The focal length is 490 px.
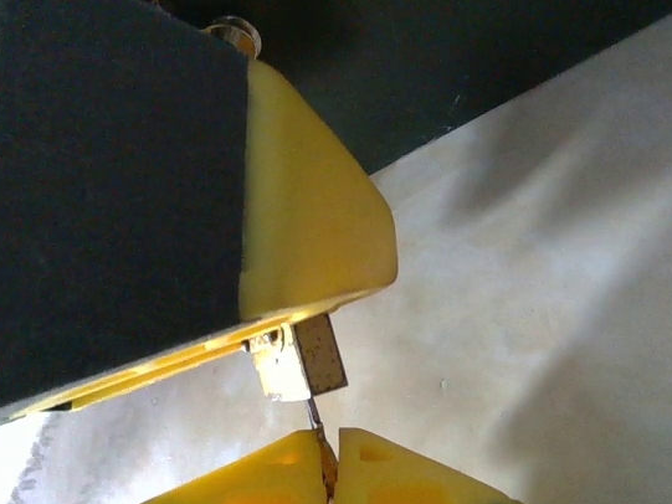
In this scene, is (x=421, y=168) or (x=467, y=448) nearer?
(x=467, y=448)

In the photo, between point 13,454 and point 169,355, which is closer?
point 169,355

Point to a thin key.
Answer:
(316, 417)

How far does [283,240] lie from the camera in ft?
0.205

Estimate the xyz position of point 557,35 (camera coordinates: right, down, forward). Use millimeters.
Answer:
(45, -44, 102)

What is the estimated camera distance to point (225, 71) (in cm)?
6.5

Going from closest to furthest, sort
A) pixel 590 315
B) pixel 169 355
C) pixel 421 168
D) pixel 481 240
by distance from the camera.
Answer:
pixel 169 355
pixel 590 315
pixel 481 240
pixel 421 168

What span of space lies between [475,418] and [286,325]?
0.141 feet

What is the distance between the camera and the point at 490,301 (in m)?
0.102

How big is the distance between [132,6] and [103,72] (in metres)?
0.010

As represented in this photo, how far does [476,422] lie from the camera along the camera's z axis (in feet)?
0.308

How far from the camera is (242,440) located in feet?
0.482

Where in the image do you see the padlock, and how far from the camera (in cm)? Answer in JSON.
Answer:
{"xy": [296, 359], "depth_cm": 8.1}

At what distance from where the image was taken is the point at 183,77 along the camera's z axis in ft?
0.203

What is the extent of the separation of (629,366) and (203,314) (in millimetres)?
67

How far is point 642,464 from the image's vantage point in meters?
0.072

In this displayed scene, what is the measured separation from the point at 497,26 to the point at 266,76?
2.25 inches

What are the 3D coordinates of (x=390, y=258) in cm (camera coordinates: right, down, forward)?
(1.0, 0.1, 8.9)

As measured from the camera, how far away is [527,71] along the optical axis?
0.110 m
